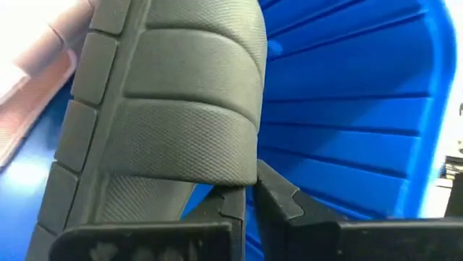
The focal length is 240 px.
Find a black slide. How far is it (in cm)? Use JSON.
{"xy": [161, 123], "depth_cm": 7.8}
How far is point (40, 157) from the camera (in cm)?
19.9
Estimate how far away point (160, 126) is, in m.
0.08
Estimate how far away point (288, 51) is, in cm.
24.3
